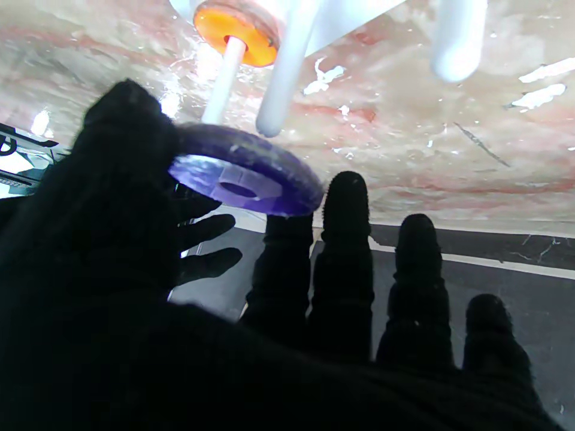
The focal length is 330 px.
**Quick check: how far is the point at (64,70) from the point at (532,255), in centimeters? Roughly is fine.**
63 cm

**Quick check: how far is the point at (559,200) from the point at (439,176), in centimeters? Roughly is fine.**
15 cm

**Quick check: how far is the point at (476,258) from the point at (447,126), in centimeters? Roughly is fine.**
34 cm

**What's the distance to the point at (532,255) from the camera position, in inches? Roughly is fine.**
17 in

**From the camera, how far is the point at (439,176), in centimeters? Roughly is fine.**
37 cm

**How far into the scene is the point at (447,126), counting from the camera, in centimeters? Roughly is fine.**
27 cm

